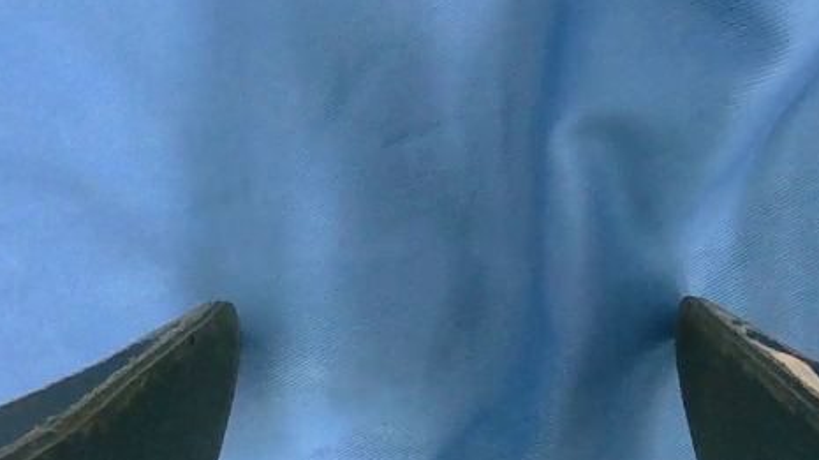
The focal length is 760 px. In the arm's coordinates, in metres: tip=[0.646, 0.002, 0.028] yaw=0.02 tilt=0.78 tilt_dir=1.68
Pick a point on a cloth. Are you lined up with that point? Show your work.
Cloth: at (453, 76)
Spot straight below the gripper: (454, 313)
Gap right in the picture: about 0.001 m
Gap up in the picture: about 0.046 m
Picture right, in the arm's axes = (cos(yaw), sin(yaw)) = (cos(0.02), sin(0.02)) = (1.000, 0.020)
Picture up, in the arm's axes = (-sin(yaw), cos(yaw)) = (-0.020, 1.000)
Move = gap right * picture right + gap up * picture up = 0.001 * (1.000, 0.020) + 0.046 * (-0.020, 1.000) = (0.000, 0.046) m
Target = tip + move = (0.646, 0.002) + (0.000, 0.046) = (0.646, 0.048) m
Distance to move = sqrt(0.000^2 + 0.046^2) = 0.046 m
Lined up (within 0.02 m)? 0.046 >= 0.02, so no
